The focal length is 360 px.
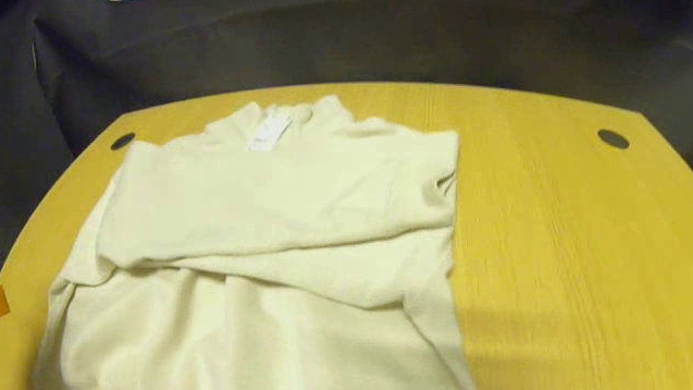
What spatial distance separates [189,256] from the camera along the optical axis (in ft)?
0.925

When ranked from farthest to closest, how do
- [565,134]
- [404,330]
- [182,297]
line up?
[565,134] > [182,297] > [404,330]

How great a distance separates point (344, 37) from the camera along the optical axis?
56.8cm

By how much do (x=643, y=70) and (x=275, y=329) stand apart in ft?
2.515

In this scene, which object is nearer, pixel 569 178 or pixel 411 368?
pixel 411 368

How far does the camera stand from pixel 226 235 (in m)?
0.301

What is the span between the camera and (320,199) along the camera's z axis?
13.63 inches

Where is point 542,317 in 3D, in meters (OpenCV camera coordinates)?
(0.151, 0.106, 0.225)

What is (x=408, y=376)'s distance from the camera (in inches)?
7.86

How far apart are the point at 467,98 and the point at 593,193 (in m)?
0.291

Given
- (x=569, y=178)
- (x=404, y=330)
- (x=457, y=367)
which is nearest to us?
(x=457, y=367)

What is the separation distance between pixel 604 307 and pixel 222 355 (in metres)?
0.314

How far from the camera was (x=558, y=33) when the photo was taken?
0.475 m

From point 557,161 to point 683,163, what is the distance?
0.956 ft

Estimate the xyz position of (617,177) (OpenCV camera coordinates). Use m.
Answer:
(0.350, -0.045, 0.362)

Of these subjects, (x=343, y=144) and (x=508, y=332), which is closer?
(x=508, y=332)

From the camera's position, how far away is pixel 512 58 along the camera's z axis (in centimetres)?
53.6

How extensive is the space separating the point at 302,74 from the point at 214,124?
0.688 ft

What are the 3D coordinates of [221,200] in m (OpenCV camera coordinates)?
(-0.131, 0.002, 0.350)

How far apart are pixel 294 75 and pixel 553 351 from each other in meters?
0.637

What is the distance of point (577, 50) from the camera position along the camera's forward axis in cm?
48.7

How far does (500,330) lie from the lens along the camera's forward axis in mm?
223
